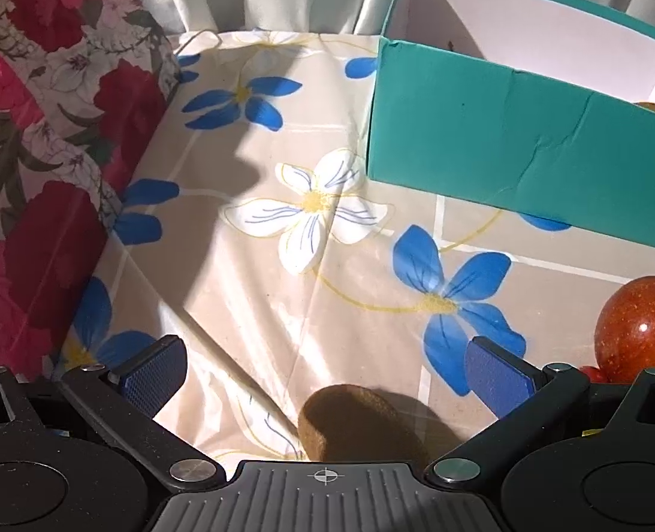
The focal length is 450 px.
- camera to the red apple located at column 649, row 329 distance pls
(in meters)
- 0.188 meters
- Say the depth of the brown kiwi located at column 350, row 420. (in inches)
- 7.2 inches
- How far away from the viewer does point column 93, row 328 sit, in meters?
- 0.239 meters
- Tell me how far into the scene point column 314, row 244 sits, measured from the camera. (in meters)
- 0.277 meters
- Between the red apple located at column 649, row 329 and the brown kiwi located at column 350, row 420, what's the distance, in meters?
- 0.161 meters
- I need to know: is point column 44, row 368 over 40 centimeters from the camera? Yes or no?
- no
